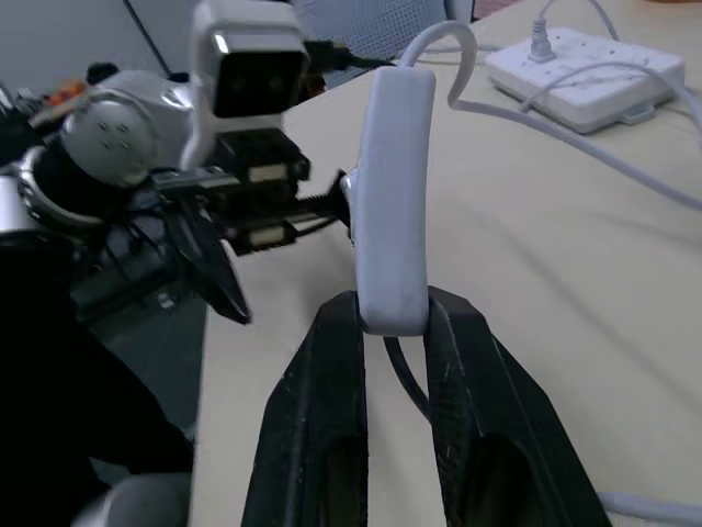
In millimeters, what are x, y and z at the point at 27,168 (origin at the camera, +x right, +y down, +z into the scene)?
(-214, -64, 289)

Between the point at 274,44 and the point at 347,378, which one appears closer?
the point at 347,378

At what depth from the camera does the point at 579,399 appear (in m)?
0.197

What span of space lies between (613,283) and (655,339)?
0.132 feet

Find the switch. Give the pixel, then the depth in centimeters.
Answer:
[392,197], 9.0 centimeters

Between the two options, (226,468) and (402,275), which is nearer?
(402,275)

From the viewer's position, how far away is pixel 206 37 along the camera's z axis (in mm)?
177

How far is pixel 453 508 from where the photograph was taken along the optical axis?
6.8 cm

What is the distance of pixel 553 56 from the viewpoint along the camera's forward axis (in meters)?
0.400

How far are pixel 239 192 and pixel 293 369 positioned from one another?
0.159m

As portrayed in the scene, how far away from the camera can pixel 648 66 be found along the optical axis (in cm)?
33.2

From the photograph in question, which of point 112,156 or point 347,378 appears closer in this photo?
point 347,378

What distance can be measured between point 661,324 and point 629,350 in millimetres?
23

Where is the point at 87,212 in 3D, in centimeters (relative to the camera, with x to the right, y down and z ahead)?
(-17.8, -3.5, 29.7)

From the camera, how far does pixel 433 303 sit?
85 mm

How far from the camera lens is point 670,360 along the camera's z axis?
196 mm

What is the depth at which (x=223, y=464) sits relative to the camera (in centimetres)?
23.9
